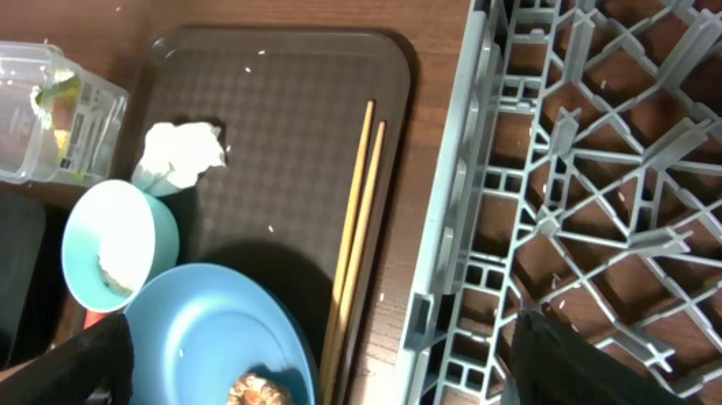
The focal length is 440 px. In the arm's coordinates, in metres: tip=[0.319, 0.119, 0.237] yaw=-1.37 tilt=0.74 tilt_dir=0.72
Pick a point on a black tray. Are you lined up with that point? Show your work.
Black tray: at (283, 83)
Where the gripper would land if lowered vertically: (468, 302)
Error right in the picture ≈ -0.153 m
Error up in the picture ≈ 0.190 m
Picture right, in the arm's axes = (cos(yaw), sin(yaw)) = (cos(-1.37), sin(-1.37)) = (0.199, -0.980)
Picture up, in the arm's axes = (-sin(yaw), cos(yaw)) = (0.980, 0.199)
Move = error right × picture right + error up × picture up = -0.153 × (0.199, -0.980) + 0.190 × (0.980, 0.199) = (0.156, 0.188) m
New position = tip + move = (0.319, 0.119) + (0.156, 0.188) = (0.475, 0.307) m
Distance to move = √(0.156² + 0.188²) = 0.244 m
Lined up (within 0.02 m)? 0.244 ≥ 0.02, so no
